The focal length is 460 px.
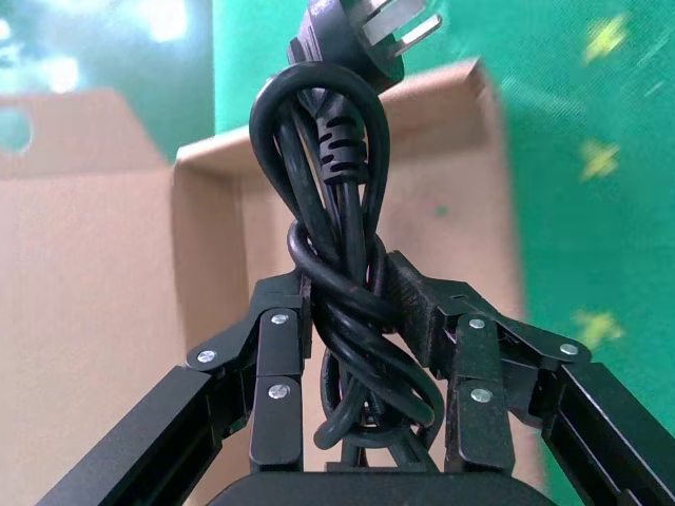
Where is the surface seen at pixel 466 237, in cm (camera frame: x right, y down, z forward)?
(6.0, -0.7, 21.7)

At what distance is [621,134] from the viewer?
190mm

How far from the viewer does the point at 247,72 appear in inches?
11.38

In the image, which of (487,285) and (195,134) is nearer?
(487,285)

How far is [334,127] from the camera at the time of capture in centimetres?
14.0

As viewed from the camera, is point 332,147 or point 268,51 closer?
point 332,147

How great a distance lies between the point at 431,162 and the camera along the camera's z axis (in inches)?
8.92

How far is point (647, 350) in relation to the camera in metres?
0.186

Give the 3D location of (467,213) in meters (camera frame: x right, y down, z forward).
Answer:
(0.061, -0.019, 0.217)

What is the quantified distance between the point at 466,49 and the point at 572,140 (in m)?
0.067

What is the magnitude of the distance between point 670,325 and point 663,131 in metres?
0.077

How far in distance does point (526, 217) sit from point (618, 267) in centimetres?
4.2

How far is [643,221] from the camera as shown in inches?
7.35

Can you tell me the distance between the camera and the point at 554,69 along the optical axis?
0.667 feet

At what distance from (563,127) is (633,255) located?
0.202 feet

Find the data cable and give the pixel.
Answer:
(343, 265)

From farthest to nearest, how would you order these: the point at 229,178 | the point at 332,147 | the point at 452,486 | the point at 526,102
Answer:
1. the point at 229,178
2. the point at 526,102
3. the point at 332,147
4. the point at 452,486

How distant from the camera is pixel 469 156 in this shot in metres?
0.216
